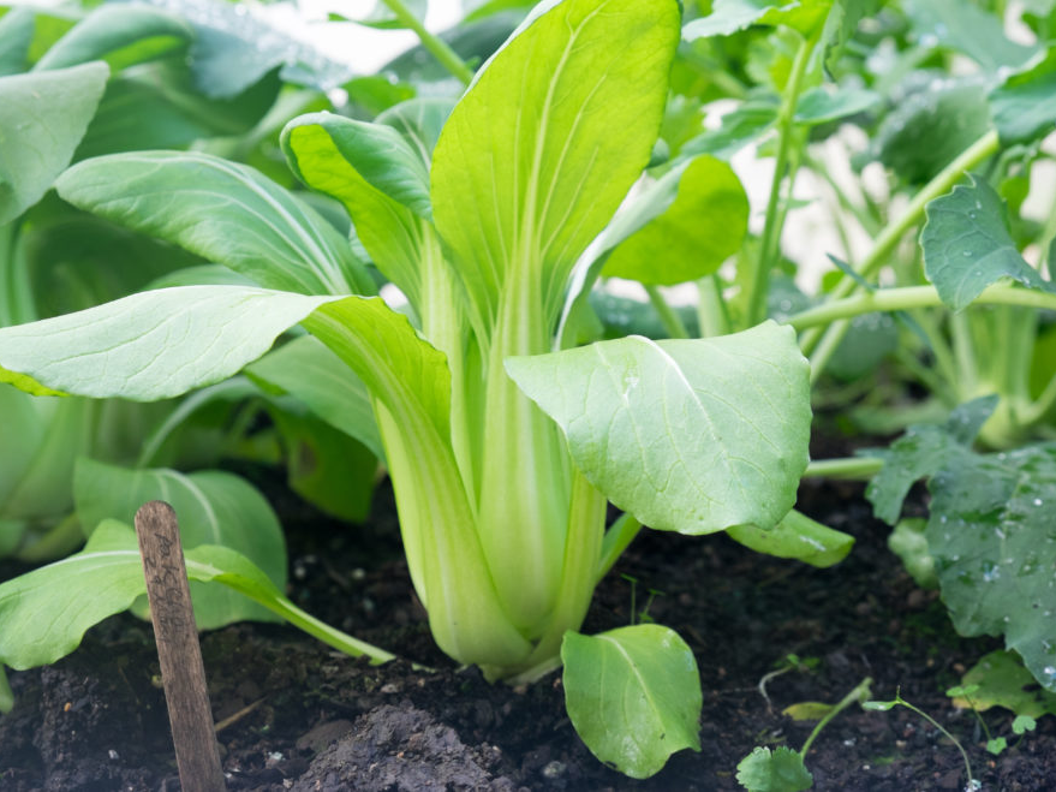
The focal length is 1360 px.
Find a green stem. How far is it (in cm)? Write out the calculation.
Position in the image: (776, 184)
Endpoints: (751, 325), (807, 39)
Size in pixels = sqrt((807 - 751)**2 + (325 - 39)**2) = 291 px
Physical size ~ 12.3 cm
Depth = focal length * physical size / size in pixels = 1360 * 12.3 / 291 = 57.5 cm
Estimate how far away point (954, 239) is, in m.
0.447
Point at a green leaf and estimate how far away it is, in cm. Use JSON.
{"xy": [143, 341], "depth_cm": 36.4}
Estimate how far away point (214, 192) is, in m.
0.474
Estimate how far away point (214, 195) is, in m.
0.473
